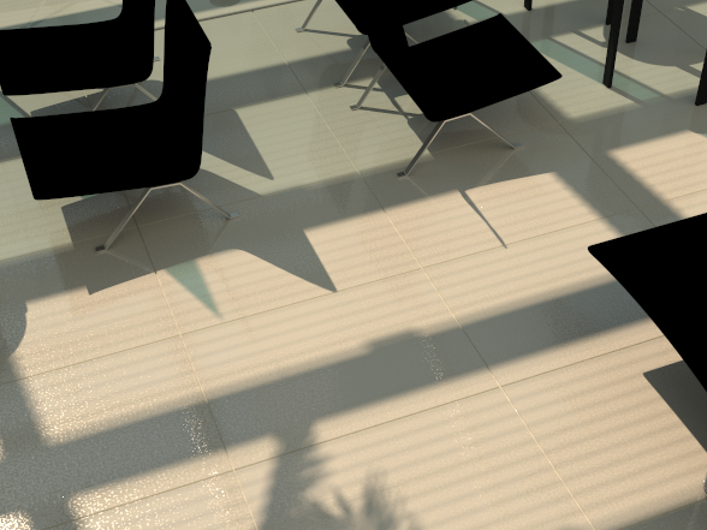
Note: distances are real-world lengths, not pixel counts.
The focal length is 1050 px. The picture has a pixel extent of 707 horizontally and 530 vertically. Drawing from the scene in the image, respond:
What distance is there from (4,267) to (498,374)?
2.35 metres

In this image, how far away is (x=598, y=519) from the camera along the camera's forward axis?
3.70m

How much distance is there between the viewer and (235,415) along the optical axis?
4192 mm

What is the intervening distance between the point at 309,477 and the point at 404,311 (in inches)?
39.5

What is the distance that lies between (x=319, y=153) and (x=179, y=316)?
1.36 m

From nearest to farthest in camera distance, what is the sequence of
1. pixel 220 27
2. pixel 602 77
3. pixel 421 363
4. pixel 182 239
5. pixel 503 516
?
pixel 503 516 → pixel 421 363 → pixel 182 239 → pixel 602 77 → pixel 220 27

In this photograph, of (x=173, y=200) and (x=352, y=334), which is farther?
(x=173, y=200)

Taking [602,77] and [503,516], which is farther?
[602,77]

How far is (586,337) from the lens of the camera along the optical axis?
4.45 m

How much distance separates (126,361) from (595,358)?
6.48 feet

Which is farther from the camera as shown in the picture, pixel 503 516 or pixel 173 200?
pixel 173 200

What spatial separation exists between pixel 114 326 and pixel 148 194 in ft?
3.16

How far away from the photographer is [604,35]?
6.42 meters

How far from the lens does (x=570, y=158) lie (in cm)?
547

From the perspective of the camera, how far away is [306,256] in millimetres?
4952

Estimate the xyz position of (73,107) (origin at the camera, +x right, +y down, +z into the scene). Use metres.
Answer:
(-1.52, -0.84, 6.03)

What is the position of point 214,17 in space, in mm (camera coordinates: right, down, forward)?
(-837, -1477, 6755)

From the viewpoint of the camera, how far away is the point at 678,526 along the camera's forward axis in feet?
12.0

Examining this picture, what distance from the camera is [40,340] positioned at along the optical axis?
4.59 meters

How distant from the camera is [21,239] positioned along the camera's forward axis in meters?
5.14

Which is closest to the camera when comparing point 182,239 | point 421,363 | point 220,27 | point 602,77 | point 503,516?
point 503,516

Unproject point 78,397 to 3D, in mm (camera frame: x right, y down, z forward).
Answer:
(-1124, 543, 4315)

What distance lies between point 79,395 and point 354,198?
1.71 m
